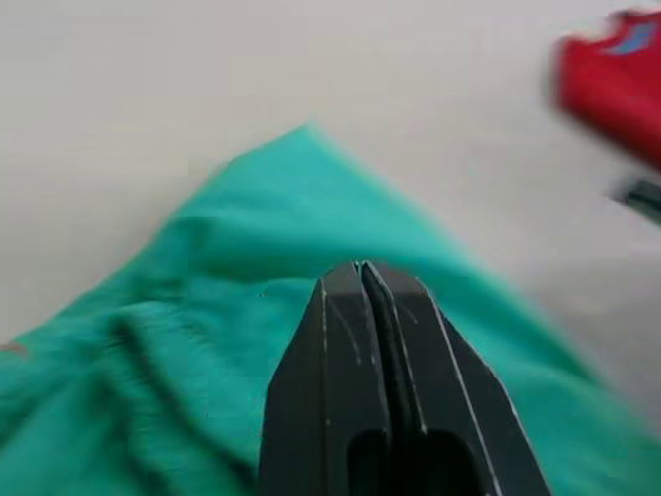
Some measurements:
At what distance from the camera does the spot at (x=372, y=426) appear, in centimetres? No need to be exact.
Around 6 centimetres
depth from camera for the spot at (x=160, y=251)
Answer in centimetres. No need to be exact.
Around 17 centimetres
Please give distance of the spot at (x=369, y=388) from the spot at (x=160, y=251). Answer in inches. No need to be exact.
Around 5 inches
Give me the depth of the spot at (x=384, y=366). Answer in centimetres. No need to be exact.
Around 7 centimetres
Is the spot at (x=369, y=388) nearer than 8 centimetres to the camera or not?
Yes
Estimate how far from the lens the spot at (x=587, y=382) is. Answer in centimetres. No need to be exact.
Around 21 centimetres
